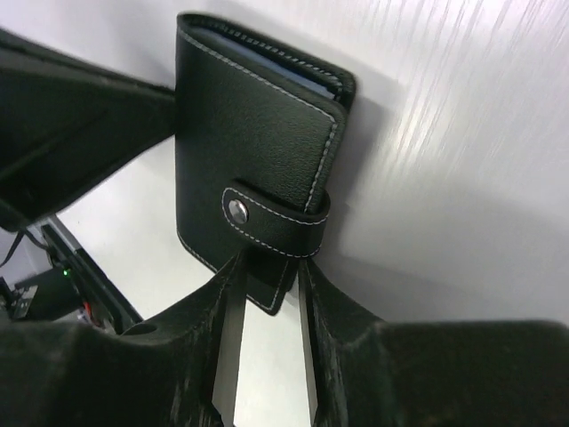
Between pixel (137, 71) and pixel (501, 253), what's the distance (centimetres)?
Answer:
18.7 centimetres
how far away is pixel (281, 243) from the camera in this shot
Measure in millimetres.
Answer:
128 millimetres
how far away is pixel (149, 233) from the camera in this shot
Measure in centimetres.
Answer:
25.1 centimetres
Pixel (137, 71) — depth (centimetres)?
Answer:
18.5 centimetres
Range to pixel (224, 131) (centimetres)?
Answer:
12.6 centimetres
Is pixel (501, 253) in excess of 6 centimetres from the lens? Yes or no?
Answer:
Yes
